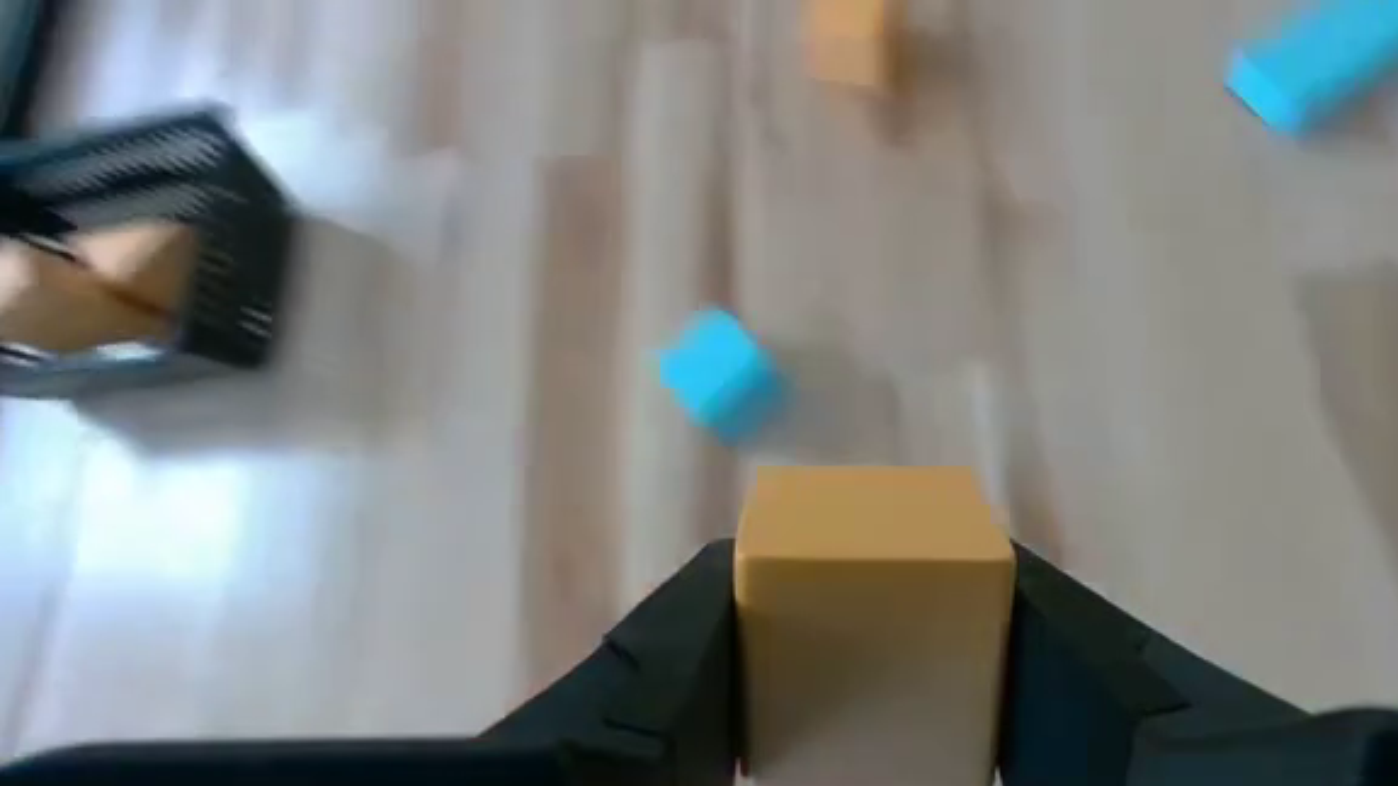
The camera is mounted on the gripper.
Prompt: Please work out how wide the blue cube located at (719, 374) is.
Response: 4.2 cm

